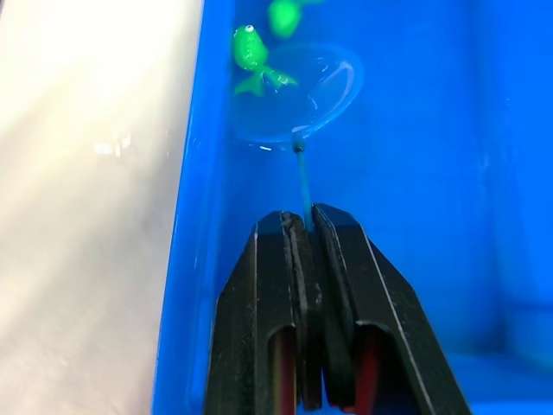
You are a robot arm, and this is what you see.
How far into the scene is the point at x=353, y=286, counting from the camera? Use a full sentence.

The camera is separated from the point at x=353, y=286 by 60 millimeters.

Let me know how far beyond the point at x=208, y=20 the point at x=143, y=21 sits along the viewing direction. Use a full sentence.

The point at x=143, y=21 is more remote from the camera than the point at x=208, y=20 by 66 millimeters.

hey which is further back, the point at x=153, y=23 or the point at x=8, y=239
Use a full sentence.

Of the point at x=153, y=23 and the point at x=8, y=239, the camera is farther from the point at x=153, y=23.

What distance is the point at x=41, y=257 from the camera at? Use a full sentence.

From where the picture was taken, the point at x=41, y=257 is about 165 millimeters away.

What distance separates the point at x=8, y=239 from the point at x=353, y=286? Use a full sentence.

The point at x=353, y=286 lies at a distance from the point at x=8, y=239 of about 179 millimeters.

